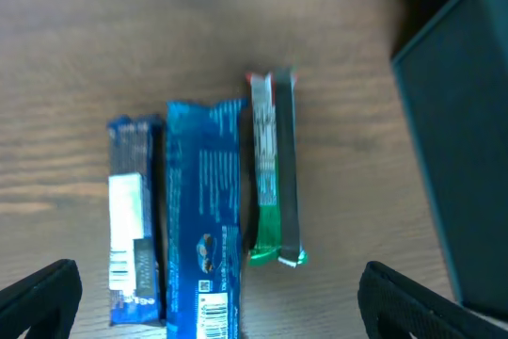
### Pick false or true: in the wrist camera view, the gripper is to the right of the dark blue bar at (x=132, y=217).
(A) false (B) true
B

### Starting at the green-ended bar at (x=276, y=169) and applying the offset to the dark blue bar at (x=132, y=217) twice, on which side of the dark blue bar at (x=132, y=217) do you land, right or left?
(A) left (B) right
A

